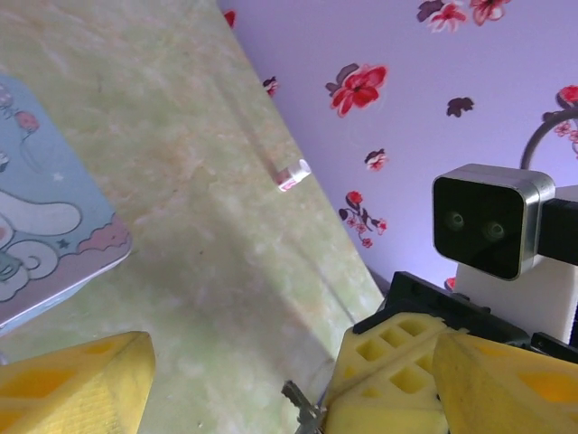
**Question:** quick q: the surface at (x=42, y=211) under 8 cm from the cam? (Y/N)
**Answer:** N.

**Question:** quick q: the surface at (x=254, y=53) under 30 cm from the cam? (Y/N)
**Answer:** N.

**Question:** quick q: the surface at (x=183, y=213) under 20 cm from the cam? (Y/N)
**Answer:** N.

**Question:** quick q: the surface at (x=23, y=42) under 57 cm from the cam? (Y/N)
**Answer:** Y.

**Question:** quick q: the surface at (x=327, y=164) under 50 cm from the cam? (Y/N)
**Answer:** N.

